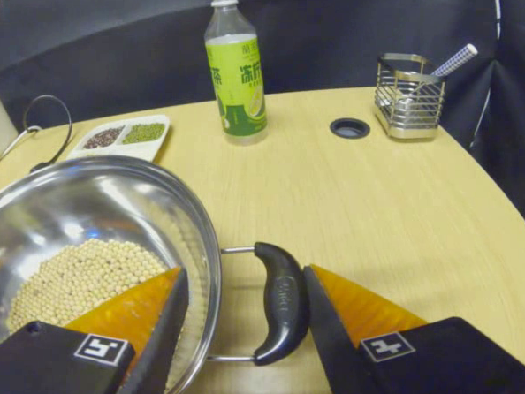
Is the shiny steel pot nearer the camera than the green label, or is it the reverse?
the shiny steel pot
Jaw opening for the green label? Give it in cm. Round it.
6 cm
